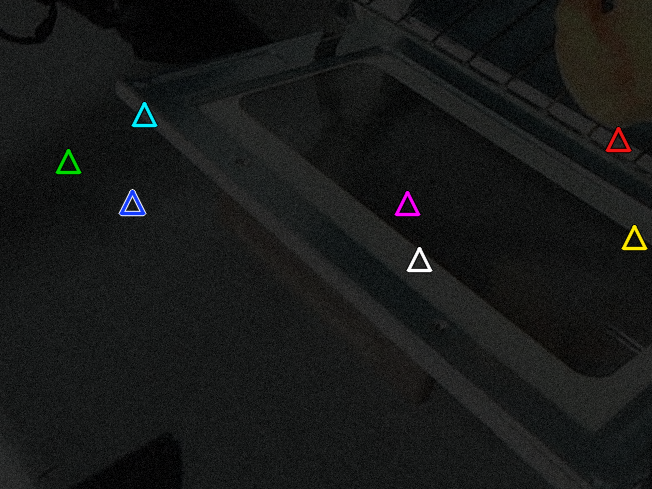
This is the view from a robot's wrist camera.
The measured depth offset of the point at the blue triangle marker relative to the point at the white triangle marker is 188 mm.
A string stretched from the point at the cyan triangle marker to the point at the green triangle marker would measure 182 mm.
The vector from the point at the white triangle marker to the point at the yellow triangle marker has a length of 155 mm.
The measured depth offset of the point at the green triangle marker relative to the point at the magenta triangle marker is 81 mm.
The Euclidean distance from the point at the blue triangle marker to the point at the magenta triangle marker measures 167 mm.
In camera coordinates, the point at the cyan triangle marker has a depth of 345 mm.
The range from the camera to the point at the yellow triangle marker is 380 mm.
